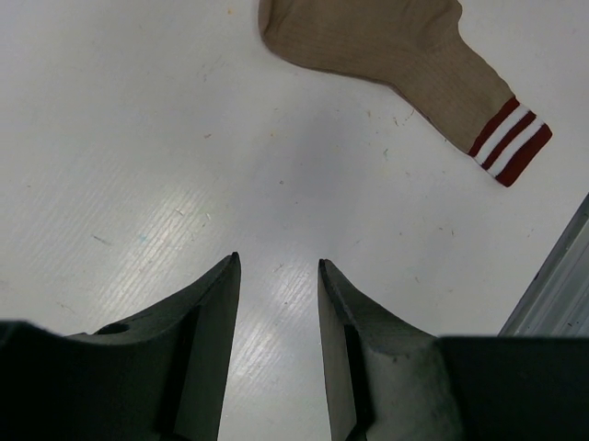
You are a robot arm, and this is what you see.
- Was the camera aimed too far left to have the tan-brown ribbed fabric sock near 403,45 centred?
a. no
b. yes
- b
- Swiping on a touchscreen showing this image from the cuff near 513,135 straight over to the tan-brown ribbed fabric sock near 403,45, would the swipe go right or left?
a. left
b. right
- a
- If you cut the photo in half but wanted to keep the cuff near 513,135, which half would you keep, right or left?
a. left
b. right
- b
